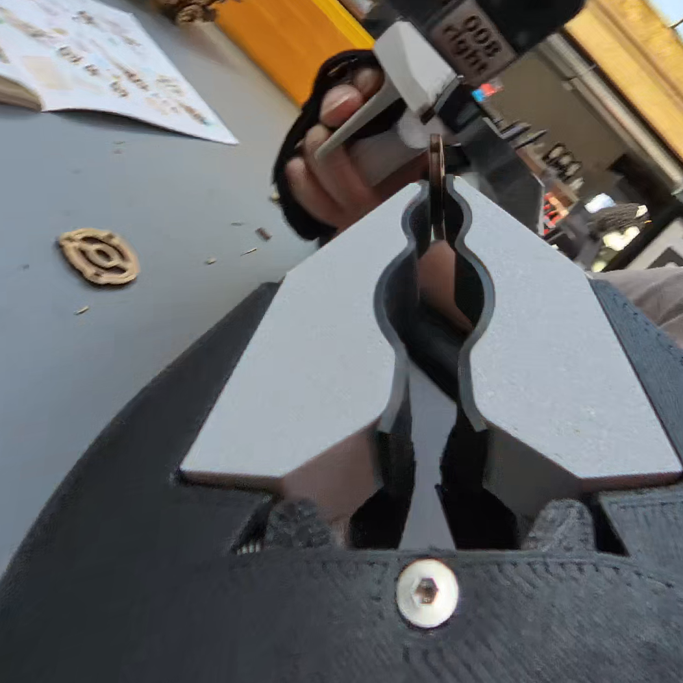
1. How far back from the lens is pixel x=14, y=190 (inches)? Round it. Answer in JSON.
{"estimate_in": 9}
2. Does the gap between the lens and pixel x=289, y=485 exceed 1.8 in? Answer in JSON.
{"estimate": true}
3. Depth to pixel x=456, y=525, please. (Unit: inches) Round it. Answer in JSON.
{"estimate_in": 11}
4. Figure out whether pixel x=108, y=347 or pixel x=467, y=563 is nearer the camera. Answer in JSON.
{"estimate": "pixel x=467, y=563"}
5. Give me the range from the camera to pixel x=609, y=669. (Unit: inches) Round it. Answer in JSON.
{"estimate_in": 2}
